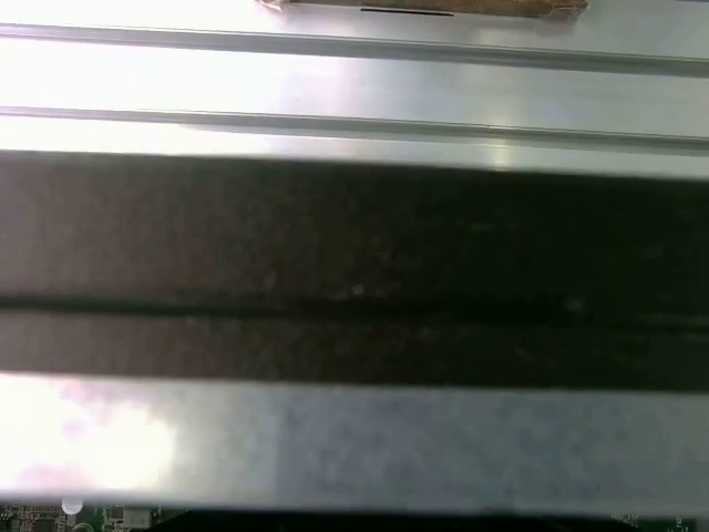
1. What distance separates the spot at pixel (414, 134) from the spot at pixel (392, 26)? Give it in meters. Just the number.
0.054
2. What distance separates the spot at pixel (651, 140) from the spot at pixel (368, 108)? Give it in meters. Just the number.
0.138
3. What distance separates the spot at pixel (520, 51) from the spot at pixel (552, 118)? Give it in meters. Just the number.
0.036
